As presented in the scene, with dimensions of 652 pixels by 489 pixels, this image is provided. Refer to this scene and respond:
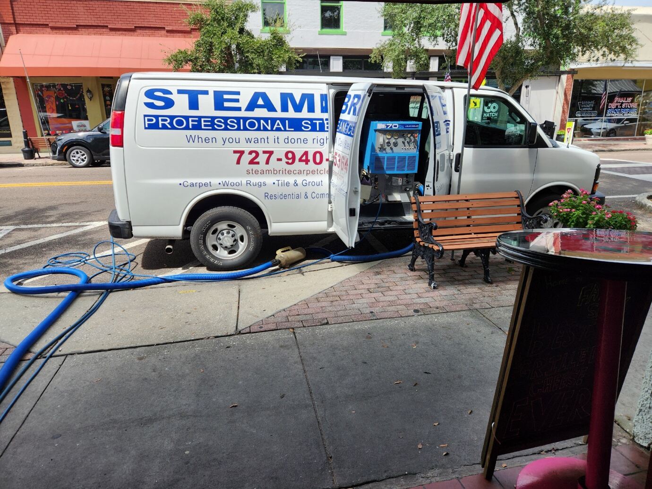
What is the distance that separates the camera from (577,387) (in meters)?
2.50

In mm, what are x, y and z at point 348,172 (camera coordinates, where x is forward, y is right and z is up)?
(5156, 252, 790)

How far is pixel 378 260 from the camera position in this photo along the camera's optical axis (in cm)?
624

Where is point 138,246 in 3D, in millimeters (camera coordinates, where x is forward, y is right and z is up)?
(7066, -2832, -36)

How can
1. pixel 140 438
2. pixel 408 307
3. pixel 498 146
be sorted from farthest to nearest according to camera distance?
pixel 498 146 → pixel 408 307 → pixel 140 438

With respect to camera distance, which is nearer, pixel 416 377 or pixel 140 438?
pixel 140 438

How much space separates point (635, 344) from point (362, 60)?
70.6 ft

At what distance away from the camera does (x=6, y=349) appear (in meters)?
4.04

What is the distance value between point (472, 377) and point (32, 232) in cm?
731

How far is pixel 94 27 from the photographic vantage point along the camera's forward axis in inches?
750

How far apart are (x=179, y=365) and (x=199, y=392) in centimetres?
45

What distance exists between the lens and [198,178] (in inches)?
215

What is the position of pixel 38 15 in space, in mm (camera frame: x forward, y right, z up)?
(18750, -11503, 9169)

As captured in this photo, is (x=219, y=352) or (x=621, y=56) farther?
(x=621, y=56)

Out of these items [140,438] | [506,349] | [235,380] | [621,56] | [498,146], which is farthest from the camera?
[621,56]

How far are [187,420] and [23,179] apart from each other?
13165mm

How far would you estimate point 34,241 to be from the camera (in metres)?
7.20

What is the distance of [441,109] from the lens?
558 cm

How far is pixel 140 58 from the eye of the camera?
1866 centimetres

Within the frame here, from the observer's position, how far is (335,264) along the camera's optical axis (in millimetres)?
6148

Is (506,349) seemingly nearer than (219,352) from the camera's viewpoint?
Yes

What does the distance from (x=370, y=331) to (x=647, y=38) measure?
89.9ft

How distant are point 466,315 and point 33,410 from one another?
145 inches
